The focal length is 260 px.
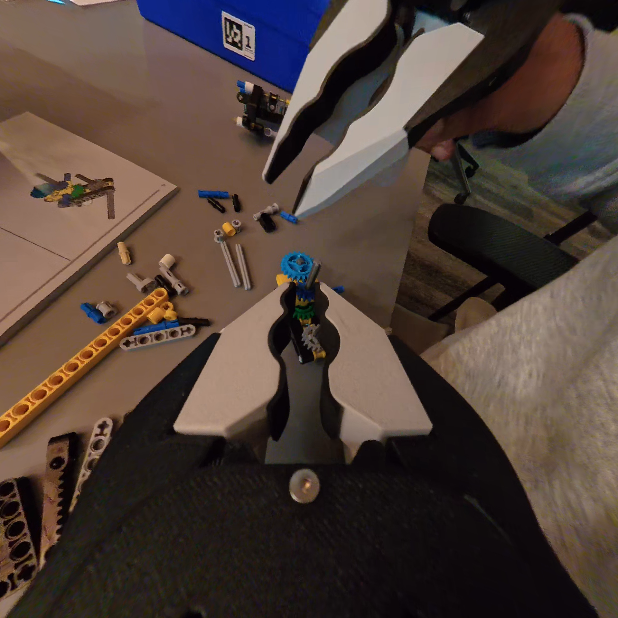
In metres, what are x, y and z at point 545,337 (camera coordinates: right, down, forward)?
(0.139, 0.016, 0.152)

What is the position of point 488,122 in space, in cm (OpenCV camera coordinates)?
(10.5, -10.8, 15.1)

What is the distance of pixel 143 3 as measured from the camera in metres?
0.305

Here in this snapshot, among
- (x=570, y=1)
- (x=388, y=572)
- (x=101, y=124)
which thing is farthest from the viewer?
(x=570, y=1)

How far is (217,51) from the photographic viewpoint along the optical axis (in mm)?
320

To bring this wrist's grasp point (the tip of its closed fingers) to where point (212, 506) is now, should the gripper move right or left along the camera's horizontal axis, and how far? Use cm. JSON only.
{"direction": "left", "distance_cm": 1.8}

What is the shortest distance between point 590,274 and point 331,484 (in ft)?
0.654

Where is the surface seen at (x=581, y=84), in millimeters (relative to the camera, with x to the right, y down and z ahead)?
(147, -121, 140)

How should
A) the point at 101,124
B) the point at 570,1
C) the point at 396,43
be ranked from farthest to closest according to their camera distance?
the point at 570,1
the point at 101,124
the point at 396,43

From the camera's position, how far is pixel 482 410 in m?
0.149

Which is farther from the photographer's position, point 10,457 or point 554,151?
point 554,151

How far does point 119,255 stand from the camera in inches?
6.85

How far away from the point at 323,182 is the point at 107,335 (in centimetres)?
14.3

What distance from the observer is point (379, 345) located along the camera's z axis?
3.56 inches

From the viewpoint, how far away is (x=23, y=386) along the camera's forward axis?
0.424ft

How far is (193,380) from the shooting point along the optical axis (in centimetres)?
7.7

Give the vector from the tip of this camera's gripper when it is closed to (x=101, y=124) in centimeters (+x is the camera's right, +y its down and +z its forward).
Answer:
(-17.8, -14.3, 6.9)

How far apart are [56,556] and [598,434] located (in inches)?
6.94

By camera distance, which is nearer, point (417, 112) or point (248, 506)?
point (248, 506)

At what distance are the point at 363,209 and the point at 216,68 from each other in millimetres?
256

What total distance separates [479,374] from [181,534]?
0.584 ft

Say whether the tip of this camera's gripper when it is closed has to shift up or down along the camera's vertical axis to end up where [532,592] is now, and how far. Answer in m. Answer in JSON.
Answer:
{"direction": "down", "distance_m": 0.057}

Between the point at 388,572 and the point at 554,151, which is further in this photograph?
the point at 554,151

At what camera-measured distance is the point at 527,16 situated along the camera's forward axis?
3.78 inches

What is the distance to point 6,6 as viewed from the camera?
10.23 inches

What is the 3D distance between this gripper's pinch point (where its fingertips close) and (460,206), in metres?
0.264

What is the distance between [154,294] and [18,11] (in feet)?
1.197
